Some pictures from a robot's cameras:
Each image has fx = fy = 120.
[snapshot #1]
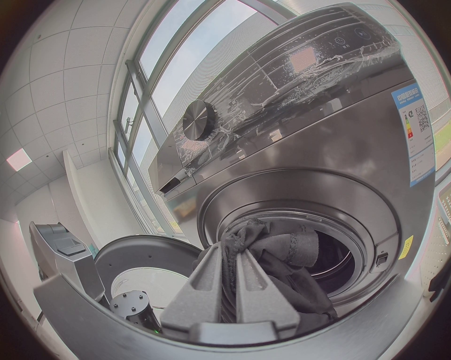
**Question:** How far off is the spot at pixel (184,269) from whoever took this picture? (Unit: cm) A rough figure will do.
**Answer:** 27 cm

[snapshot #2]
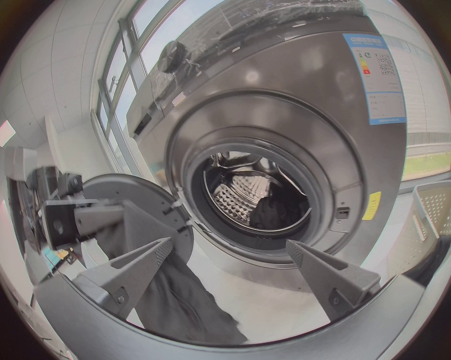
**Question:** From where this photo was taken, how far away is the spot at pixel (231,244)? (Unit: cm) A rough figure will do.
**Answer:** 36 cm

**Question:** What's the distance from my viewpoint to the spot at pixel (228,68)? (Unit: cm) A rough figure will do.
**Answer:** 12 cm

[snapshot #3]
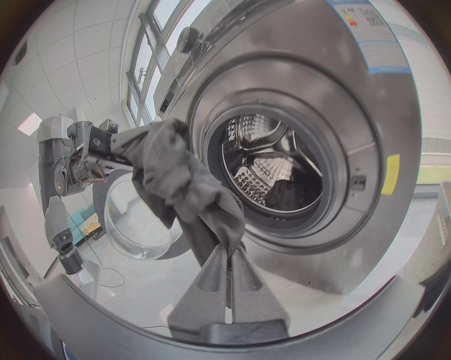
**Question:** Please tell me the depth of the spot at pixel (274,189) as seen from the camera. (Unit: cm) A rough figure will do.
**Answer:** 41 cm

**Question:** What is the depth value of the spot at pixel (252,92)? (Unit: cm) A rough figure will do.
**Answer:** 16 cm

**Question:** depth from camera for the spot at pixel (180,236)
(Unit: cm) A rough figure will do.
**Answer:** 41 cm

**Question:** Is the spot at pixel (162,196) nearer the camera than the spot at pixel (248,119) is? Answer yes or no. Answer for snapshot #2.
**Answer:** no

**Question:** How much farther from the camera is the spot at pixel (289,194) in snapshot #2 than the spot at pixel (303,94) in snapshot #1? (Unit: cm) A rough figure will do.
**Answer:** 37 cm

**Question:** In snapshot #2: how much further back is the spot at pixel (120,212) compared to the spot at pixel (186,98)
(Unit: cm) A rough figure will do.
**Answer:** 8 cm

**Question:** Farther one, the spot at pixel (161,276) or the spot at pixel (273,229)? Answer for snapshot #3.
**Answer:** the spot at pixel (161,276)

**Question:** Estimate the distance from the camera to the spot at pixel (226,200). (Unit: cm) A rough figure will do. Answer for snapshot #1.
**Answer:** 22 cm

